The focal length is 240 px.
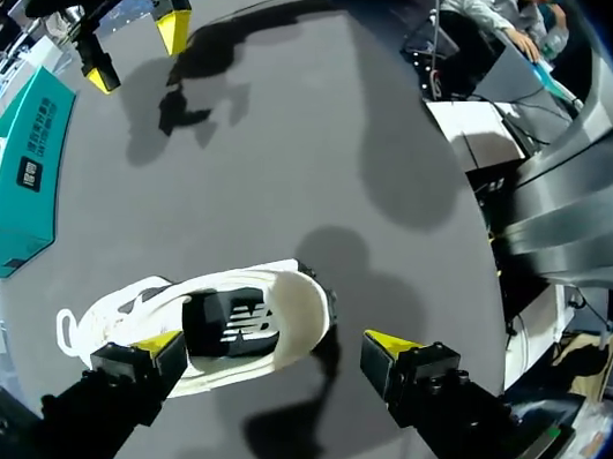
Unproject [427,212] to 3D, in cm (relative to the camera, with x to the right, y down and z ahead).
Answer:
(13.9, -2.1, 25.5)

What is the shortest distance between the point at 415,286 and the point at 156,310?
24.4 cm

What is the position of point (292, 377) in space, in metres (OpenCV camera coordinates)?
(-0.011, 0.151, 0.217)

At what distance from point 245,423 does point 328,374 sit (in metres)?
0.113

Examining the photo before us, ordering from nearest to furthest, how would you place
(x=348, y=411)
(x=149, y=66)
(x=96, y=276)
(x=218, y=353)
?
(x=218, y=353), (x=348, y=411), (x=96, y=276), (x=149, y=66)

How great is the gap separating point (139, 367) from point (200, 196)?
0.227 m

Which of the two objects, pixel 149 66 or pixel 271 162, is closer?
pixel 271 162

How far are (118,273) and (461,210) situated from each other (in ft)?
1.411

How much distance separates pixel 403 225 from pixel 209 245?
0.685ft

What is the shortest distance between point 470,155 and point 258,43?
0.562m

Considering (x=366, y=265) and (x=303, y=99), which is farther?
(x=303, y=99)

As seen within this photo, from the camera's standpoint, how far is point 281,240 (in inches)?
9.69

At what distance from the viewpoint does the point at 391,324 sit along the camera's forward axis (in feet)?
0.755

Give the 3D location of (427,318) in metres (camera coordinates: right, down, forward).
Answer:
(0.135, 0.094, 0.231)

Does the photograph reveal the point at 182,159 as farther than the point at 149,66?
No

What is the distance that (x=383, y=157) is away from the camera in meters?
0.268

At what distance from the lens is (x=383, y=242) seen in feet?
0.812

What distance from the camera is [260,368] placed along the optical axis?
13.7 centimetres

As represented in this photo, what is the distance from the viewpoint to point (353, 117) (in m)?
0.279

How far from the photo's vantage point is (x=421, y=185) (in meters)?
0.262

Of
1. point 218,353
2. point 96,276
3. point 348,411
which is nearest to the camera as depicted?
point 218,353

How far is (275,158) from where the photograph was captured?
0.265 m

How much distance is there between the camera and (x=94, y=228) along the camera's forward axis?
244 mm
